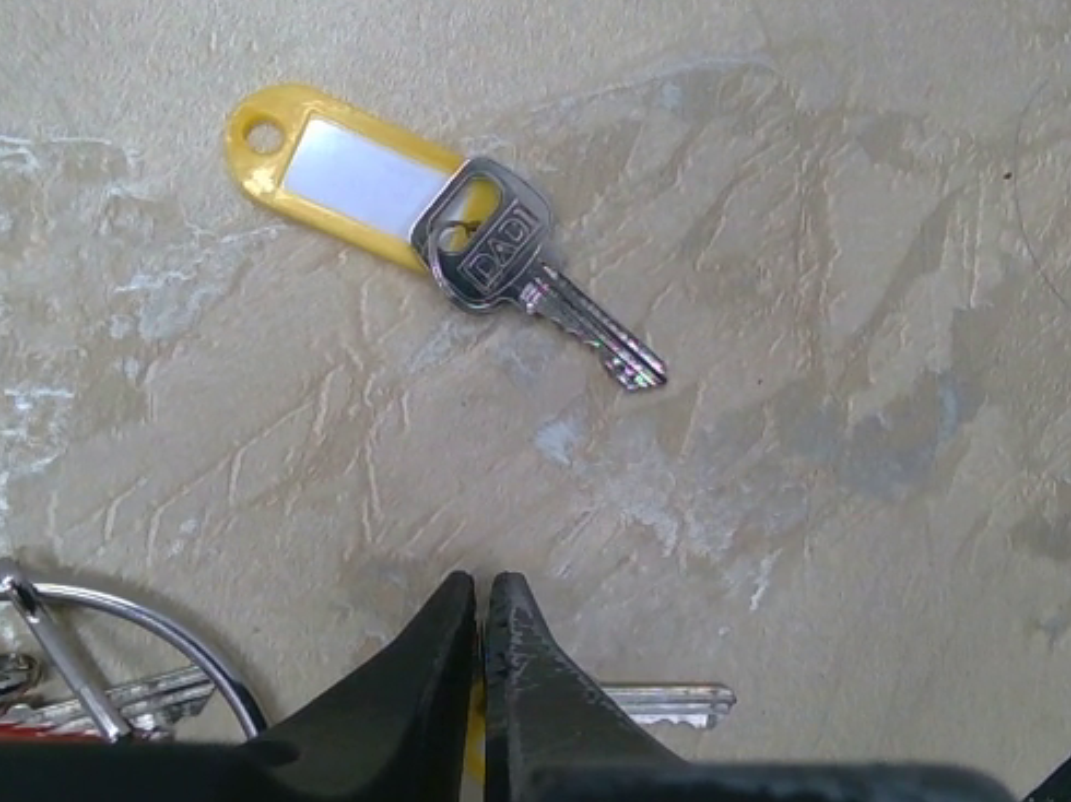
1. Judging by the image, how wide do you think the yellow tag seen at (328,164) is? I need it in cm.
2.2cm.
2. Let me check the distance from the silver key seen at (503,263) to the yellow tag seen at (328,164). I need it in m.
0.034m.
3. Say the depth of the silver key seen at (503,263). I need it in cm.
14.9cm.
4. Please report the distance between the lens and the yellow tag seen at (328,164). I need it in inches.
5.7in.
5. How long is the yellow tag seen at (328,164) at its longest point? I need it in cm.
3.6cm.
